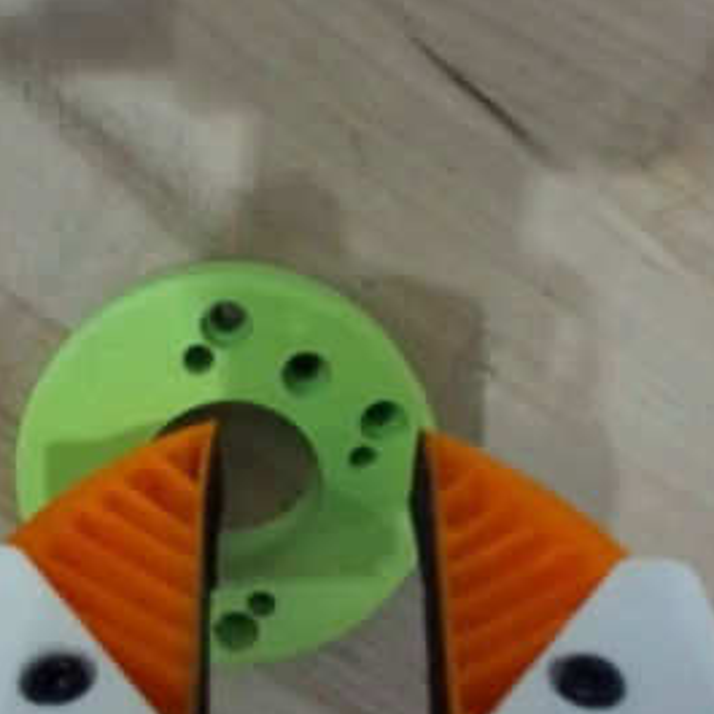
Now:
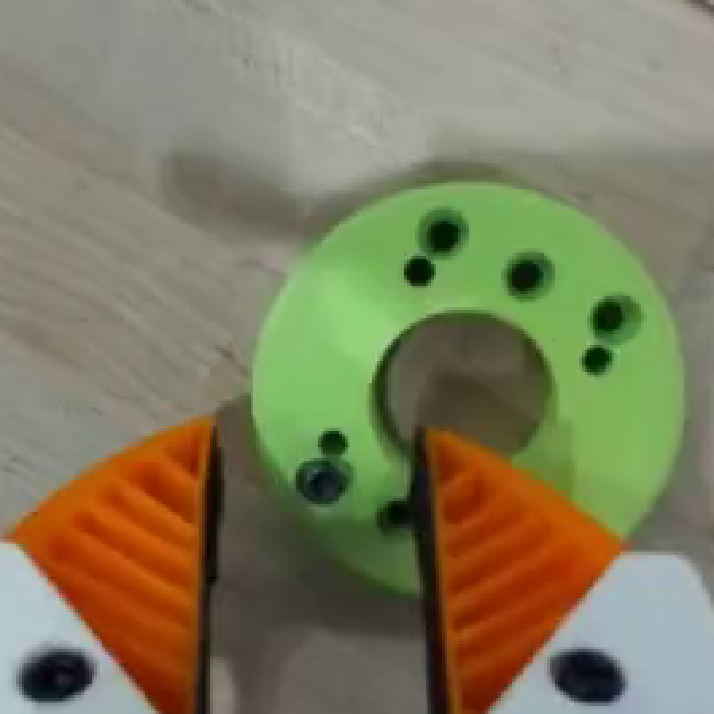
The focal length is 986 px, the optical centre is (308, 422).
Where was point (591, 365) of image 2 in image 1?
[356, 462]
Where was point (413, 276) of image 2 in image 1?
[191, 362]
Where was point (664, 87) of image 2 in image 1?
[454, 188]
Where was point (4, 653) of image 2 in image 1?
on the gripper
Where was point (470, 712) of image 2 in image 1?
on the gripper
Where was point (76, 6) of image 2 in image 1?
out of view
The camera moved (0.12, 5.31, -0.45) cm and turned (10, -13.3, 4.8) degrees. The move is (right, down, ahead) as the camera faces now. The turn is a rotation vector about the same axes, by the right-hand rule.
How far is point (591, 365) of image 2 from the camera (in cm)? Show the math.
Match in image 1: (356, 462)
Lens distortion: small
Without the rotation = (356, 462) rotated by (-10, 13.3, -4.8) degrees = (608, 629)
Disparity in y = 629 - 365 = 264 px
Pixels from centre = 629 - 422 = 207 px
Depth = (focal length * move down - pixels from centre * move ahead) / disparity = (986 * 5.31 - 207 * (-0.45)) / 264 = (5235.66 - (-93.15)) / 264 = 5328.81 / 264 = 20.2 cm
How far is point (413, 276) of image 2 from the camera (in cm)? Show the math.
Match in image 1: (191, 362)
Lens distortion: small
Without the rotation = (191, 362) rotated by (-10, 13.3, -4.8) degrees = (424, 536)
Disparity in y = 536 - 276 = 260 px
Pixels from centre = 536 - 422 = 114 px
Depth = (focal length * move down - pixels from centre * move ahead) / disparity = (986 * 5.31 - 114 * (-0.45)) / 260 = (5235.66 - (-51.3)) / 260 = 5286.96 / 260 = 20.3 cm
